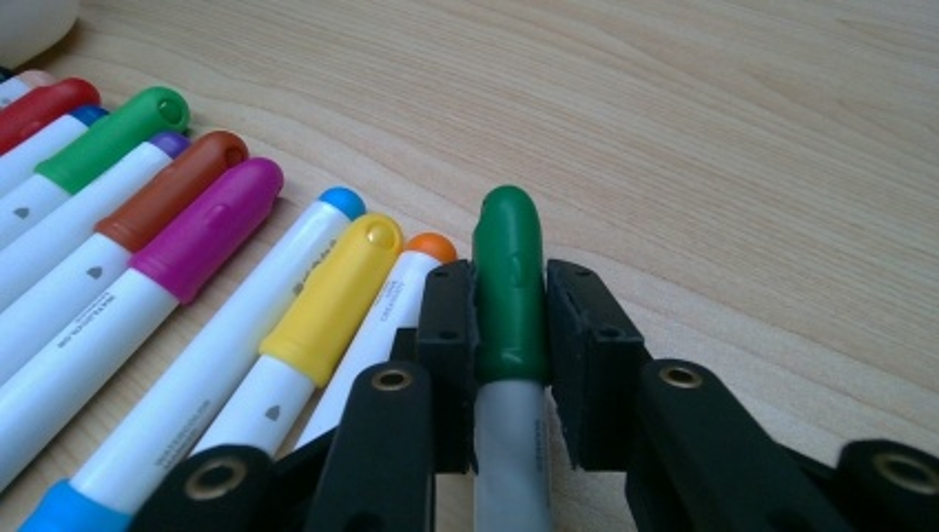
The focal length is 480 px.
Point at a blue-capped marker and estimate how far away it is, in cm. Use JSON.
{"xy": [145, 448], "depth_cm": 9.8}
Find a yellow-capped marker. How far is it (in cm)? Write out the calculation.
Position in the image: (304, 344)
Edge pixels: (278, 326), (335, 364)
Apparent size = sqrt((335 - 278)**2 + (364 - 326)**2) = 69 px
Real size ~ 1.6 cm
Distance from the camera = focal length * real size / apparent size = 480 * 1.6 / 69 = 11.1 cm
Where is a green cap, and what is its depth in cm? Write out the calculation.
Position in the image: (153, 111)
Edge pixels: (49, 176), (183, 98)
Apparent size = sqrt((183 - 49)**2 + (176 - 98)**2) = 155 px
Real size ~ 4.5 cm
Distance from the camera = focal length * real size / apparent size = 480 * 4.5 / 155 = 13.9 cm
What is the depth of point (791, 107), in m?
0.172
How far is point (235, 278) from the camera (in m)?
0.136
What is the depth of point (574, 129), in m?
0.168
